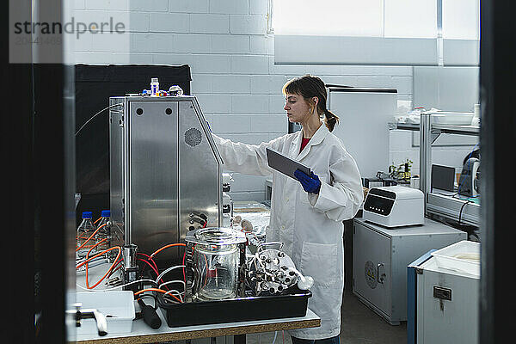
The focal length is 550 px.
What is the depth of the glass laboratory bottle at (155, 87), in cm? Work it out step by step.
Endpoints: (155, 77), (155, 95)
Actual size ≈ 7.5 cm
Size in pixels = 95 - 77 = 18 px
Depth = focal length · actual size / size in pixels = 550 · 7.5 / 18 = 229.2 cm
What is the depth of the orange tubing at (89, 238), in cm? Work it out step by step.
Endpoints: (76, 251), (106, 224)
Actual size ≈ 18.6 cm
Size in pixels = √((106 - 76)² + (251 - 224)²) = 40 px
Depth = focal length · actual size / size in pixels = 550 · 18.6 / 40 = 255.8 cm
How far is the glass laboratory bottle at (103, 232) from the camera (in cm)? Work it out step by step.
Endpoints: (102, 210), (102, 250)
Actual size ≈ 19.6 cm
Size in pixels = 250 - 210 = 40 px
Depth = focal length · actual size / size in pixels = 550 · 19.6 / 40 = 269.5 cm
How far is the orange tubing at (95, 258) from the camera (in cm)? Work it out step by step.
Endpoints: (83, 288), (121, 252)
Actual size ≈ 20.5 cm
Size in pixels = √((121 - 83)² + (288 - 252)²) = 52 px
Depth = focal length · actual size / size in pixels = 550 · 20.5 / 52 = 216.8 cm
